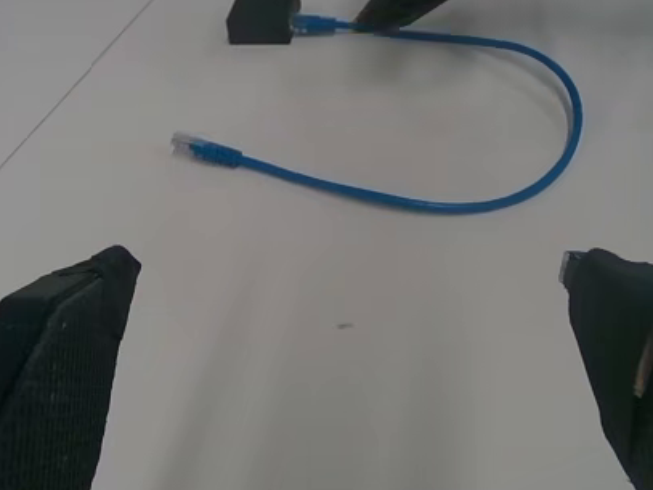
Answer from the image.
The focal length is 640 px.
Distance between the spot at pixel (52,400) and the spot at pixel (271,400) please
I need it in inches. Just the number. 7.0
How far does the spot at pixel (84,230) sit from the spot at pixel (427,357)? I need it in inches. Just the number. 7.0
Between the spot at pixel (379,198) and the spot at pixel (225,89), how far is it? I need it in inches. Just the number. 5.3
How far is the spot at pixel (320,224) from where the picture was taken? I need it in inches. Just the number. 11.9
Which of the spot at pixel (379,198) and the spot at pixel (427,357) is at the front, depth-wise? spot at pixel (427,357)
